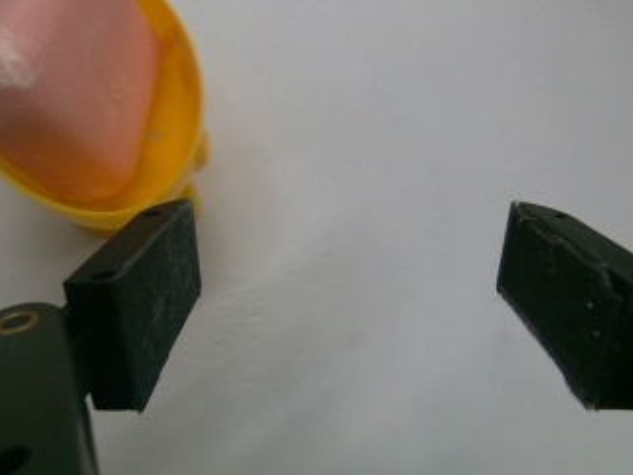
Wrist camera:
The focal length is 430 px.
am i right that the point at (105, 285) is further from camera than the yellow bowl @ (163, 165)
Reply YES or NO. NO
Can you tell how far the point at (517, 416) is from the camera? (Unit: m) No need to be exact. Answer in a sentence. The distance from the camera to the point at (517, 416) is 0.16 m.
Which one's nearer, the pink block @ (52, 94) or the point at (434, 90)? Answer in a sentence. Depth-wise, of the pink block @ (52, 94) and the point at (434, 90), the nearer is the pink block @ (52, 94).
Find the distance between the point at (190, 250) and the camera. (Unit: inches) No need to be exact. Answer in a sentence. The range from the camera to the point at (190, 250) is 4 in.
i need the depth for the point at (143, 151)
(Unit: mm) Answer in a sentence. The z-distance from the camera to the point at (143, 151) is 155 mm.
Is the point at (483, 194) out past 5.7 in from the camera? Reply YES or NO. YES
